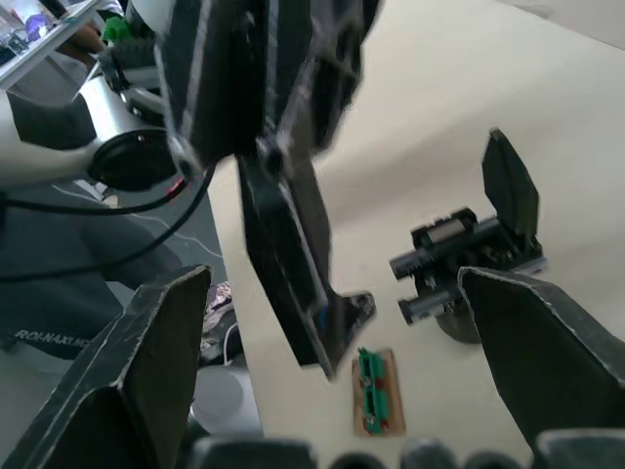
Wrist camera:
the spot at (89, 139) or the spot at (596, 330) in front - The spot at (596, 330)
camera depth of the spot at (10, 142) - 23.3 centimetres
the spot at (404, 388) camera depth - 23.4 centimetres
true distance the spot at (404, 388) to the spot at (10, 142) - 28.5 centimetres
